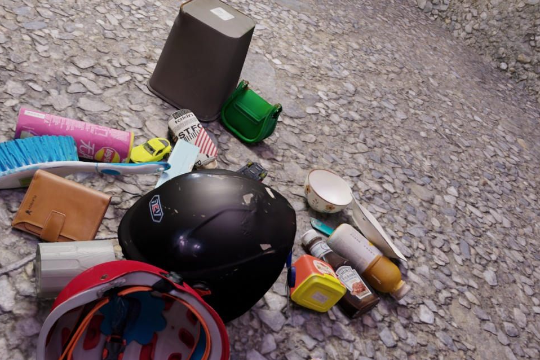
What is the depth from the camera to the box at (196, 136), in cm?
114.1
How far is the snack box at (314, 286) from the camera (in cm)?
96.2
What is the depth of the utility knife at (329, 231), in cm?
113.6
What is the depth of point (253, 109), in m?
1.210
